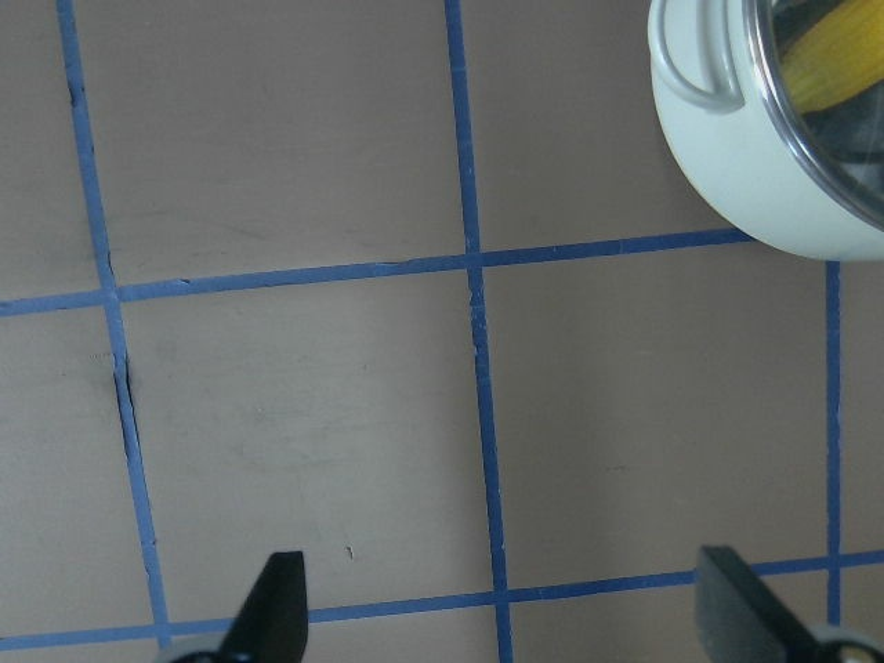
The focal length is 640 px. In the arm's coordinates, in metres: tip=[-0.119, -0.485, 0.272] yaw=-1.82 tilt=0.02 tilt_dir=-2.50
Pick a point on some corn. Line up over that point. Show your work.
Corn: pixel (836, 61)
Spot straight below the gripper: (458, 370)
Offset right in the picture ≈ 0.195 m
Offset up in the picture ≈ 0.177 m
Picture right, in the arm's axes = (cos(yaw), sin(yaw)) = (cos(-1.82), sin(-1.82)) = (-0.247, -0.969)
Picture up, in the arm's axes = (-sin(yaw), cos(yaw)) = (0.969, -0.247)
Move = offset right × picture right + offset up × picture up = 0.195 × (-0.247, -0.969) + 0.177 × (0.969, -0.247) = (0.123, -0.233) m
New position = tip + move = (-0.119, -0.485) + (0.123, -0.233) = (0.004, -0.718) m
Distance to move = √(0.123² + (-0.233)²) = 0.263 m
Lined up before the move (within 0.02 m)? 0.263 ≥ 0.02, so no
